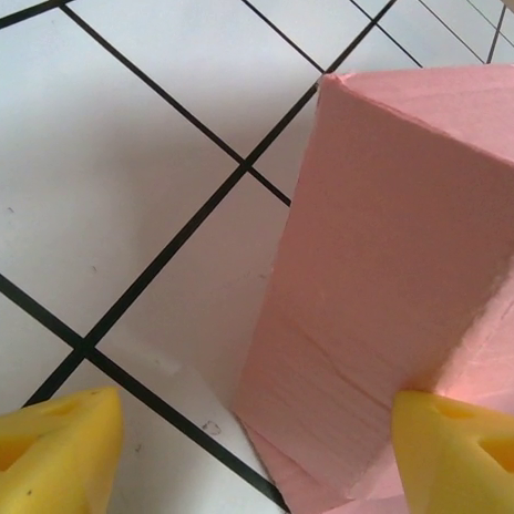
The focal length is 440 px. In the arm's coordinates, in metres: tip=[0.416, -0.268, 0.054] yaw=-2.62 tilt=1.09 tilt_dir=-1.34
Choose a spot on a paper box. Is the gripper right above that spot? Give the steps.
Paper box: at (420, 259)
Where the gripper would land: (187, 438)
Gap right in the image ≈ 0.010 m
Gap up in the image ≈ 0.019 m
Image right, in the arm's axes = (cos(yaw), sin(yaw)) = (cos(-2.62), sin(-2.62)) = (-0.867, -0.498)
Image up, in the arm's axes = (-sin(yaw), cos(yaw)) = (0.498, -0.867)
Move = gap right × image right + gap up × image up = 0.010 × (-0.867, -0.498) + 0.019 × (0.498, -0.867) = (0.001, -0.021) m
Target = tip + move = (0.416, -0.268) + (0.001, -0.021) = (0.417, -0.289) m
Distance to move = √(0.001² + (-0.021)²) = 0.021 m
Lined up (within 0.02 m)? 0.021 ≥ 0.02, so no
